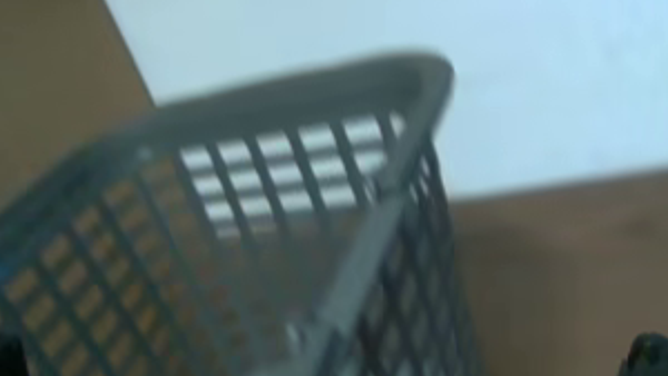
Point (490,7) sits 712mm from the camera.
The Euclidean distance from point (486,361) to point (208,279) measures 238mm.
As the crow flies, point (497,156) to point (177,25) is 390mm.
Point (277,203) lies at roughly 551mm from the camera.
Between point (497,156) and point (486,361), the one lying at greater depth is point (497,156).
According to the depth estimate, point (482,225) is 775mm from the camera.
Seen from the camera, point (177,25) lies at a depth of 812mm.
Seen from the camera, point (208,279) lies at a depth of 607mm.
